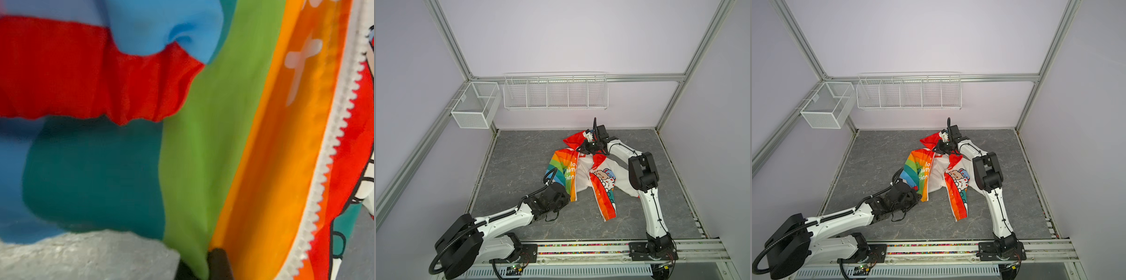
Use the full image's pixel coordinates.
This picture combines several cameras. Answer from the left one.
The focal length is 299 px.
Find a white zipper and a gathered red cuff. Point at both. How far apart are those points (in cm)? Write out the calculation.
White zipper: at (346, 96), depth ≈ 10.9 cm
Gathered red cuff: at (14, 68), depth ≈ 8.7 cm
Difference across the image ≈ 10.8 cm
Depth difference = 10.9 − 8.7 = 2.2 cm
Distance = √(difference across the image² + depth difference²) = √(10.8² + 2.2²) = 11.0 cm
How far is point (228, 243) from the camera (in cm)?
9.8
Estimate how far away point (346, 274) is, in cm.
38.3
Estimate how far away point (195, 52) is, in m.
0.105
